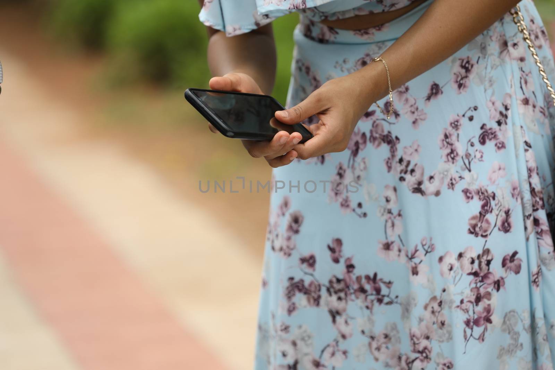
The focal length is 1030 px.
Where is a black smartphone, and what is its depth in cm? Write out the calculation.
Position in the image: (242, 114)
Endpoints: (185, 96), (311, 134)
Size in the image = √((311 - 185)² + (134 - 96)²) = 132 px
True size ≈ 13.9 cm
Depth = focal length × true size / size in the image = 1030 × 13.9 / 132 = 108.5 cm
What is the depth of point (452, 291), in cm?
116.3
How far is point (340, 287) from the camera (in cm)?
129.6
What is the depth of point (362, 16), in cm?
119.4
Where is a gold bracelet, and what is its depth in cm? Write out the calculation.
Position in the image: (390, 89)
Endpoints: (381, 56), (388, 119)
Size in the image = √((388 - 381)² + (119 - 56)²) = 63 px
True size ≈ 7.2 cm
Depth = focal length × true size / size in the image = 1030 × 7.2 / 63 = 117.7 cm
